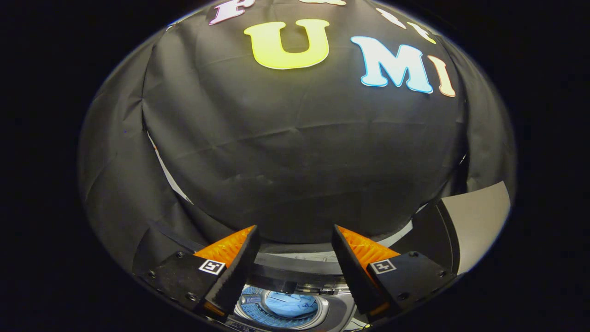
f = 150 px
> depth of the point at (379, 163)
Maybe 0.623 metres.
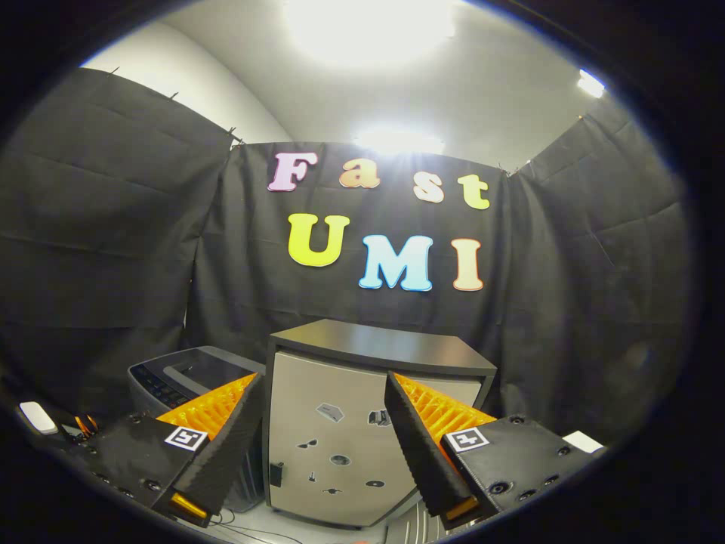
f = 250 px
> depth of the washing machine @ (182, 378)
Maybe 0.476 metres.
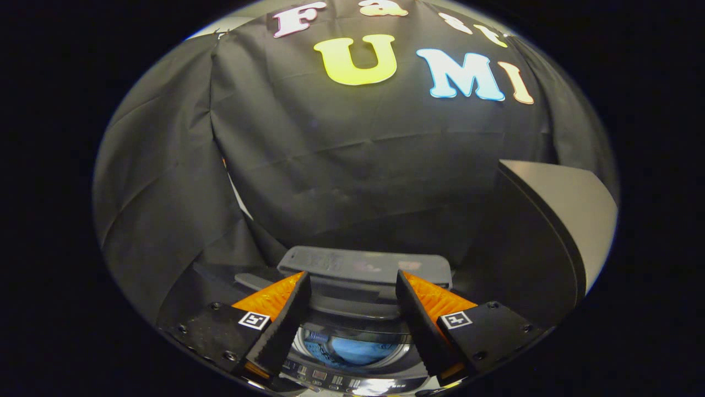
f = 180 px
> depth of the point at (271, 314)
Maybe 0.075 metres.
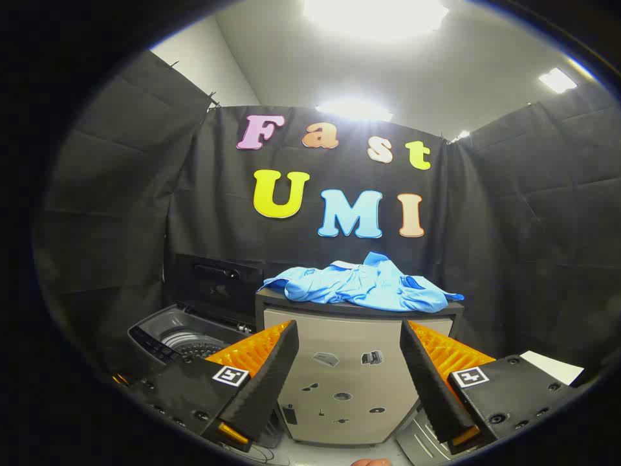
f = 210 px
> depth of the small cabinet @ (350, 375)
Maybe 0.351 metres.
